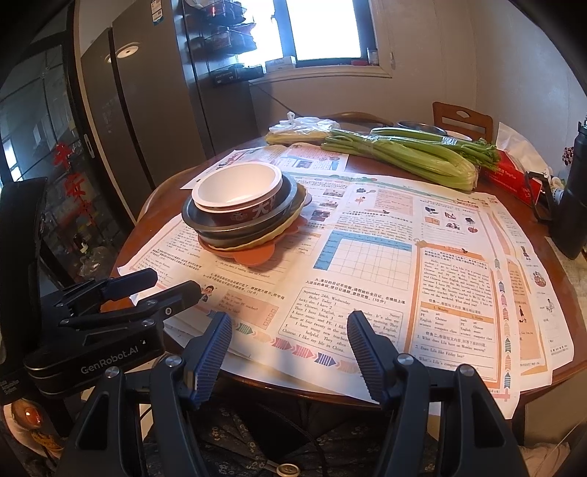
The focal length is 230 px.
> Let me know the depth of the spot at pixel column 270, row 346. Report lengths in mm. No need to be exact. Spell it out.
one hundred eighty-nine millimetres
> Which of the spot at pixel column 436, row 221 or the fridge at column 154, row 92 is the shorter distance from the camera?
the spot at pixel column 436, row 221
> Depth reading at the yellow plate at column 283, row 225? Report lengths in mm. No need to be exact. Spell it out.
two hundred forty-four millimetres
> From the camera, how far is the spot at pixel column 291, row 288? Report lengths in mm. No need to be exact. Spell it out.
two hundred thirty-five millimetres
> How much deeper does the spot at pixel column 103, row 244 sit in the image than the spot at pixel column 296, row 387? Report lengths in mm. No need to be exact. Spell it out.
one thousand one hundred twenty-five millimetres
> Given 490 millimetres, is the spot at pixel column 466, row 227 nearer the camera than that?
yes
> depth from camera for the spot at pixel column 304, row 253
Report lengths in mm. No need to be exact. Spell it out.
two hundred seventy-two millimetres
